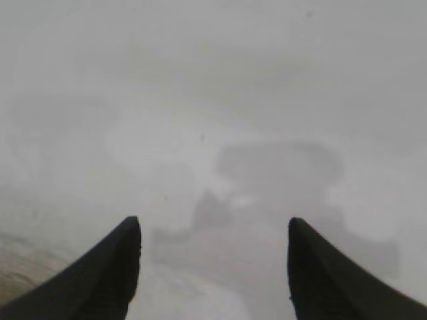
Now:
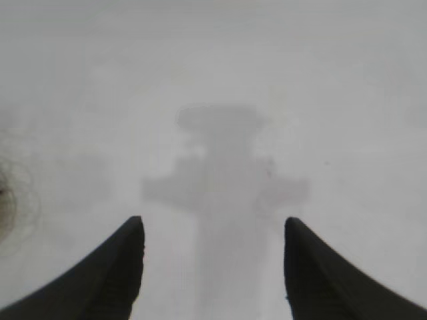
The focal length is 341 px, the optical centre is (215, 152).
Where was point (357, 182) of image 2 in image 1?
out of view
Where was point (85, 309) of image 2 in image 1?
on the gripper
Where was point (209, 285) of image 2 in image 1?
out of view
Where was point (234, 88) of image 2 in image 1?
out of view
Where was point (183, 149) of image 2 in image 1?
out of view
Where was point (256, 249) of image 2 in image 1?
out of view
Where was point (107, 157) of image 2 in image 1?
out of view
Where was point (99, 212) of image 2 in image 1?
out of view
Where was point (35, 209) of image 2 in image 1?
out of view
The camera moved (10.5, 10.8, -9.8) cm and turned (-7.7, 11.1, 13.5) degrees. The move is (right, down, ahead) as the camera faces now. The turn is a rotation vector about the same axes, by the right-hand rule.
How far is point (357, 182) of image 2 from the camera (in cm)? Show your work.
In image 1: out of view, so can't triangulate
Estimated depth: about 37.3 cm
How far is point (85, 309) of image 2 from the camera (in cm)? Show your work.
In image 1: it moves with the camera, so can't triangulate
Estimated depth: about 6.9 cm
